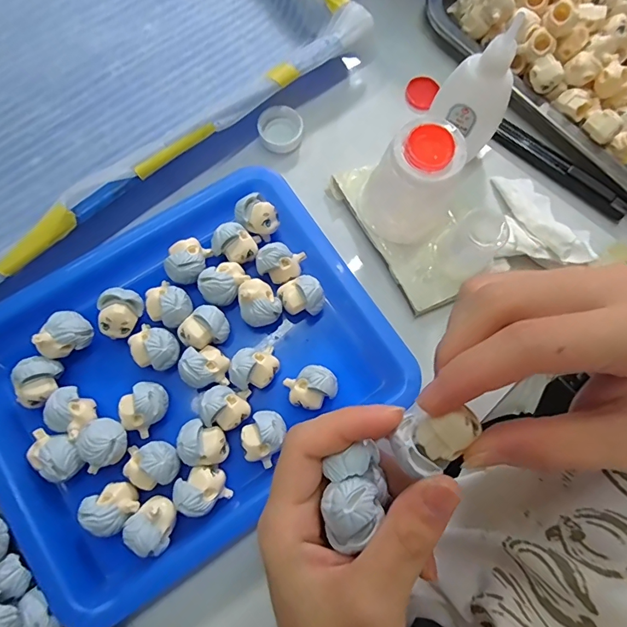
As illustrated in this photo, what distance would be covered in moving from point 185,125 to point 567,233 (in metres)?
0.259

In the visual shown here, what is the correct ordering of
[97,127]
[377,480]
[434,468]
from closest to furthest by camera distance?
[434,468], [377,480], [97,127]

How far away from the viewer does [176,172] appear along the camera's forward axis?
0.885 feet

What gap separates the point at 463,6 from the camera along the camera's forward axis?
1.048 ft

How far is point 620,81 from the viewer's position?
0.935 ft

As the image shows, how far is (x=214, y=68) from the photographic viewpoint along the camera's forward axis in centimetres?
31.0

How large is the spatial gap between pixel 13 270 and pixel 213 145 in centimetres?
13.8

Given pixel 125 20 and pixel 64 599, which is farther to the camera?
pixel 125 20

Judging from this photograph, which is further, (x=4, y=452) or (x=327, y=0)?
(x=327, y=0)

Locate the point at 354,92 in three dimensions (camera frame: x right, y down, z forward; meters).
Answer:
(0.030, -0.162, 0.314)

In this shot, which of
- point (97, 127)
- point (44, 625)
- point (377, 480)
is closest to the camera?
point (377, 480)

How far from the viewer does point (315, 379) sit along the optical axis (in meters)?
0.236

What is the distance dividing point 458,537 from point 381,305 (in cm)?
13.7

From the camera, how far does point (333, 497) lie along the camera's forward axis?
0.537 feet

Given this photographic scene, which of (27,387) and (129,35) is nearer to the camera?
(27,387)

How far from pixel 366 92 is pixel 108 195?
0.196 metres

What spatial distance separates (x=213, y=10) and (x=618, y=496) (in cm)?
39.8

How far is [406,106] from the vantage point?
0.314 m

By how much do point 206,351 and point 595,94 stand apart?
12.50 inches

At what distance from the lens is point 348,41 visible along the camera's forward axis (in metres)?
0.290

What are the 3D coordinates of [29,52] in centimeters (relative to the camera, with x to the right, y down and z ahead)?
(-19.7, -18.1, 29.7)

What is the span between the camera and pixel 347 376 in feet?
0.848

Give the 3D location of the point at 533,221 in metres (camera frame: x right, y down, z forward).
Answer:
(0.142, -0.059, 0.276)
